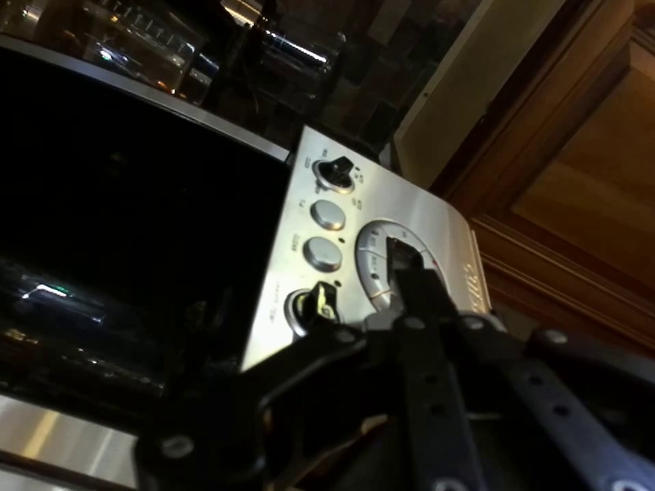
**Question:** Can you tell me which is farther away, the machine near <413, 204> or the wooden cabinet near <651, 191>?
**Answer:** The wooden cabinet.

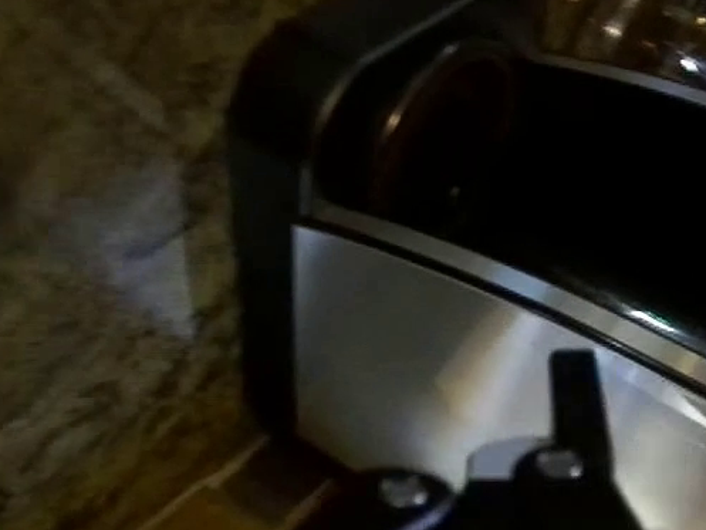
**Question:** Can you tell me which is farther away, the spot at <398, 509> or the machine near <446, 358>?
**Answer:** The machine near <446, 358>.

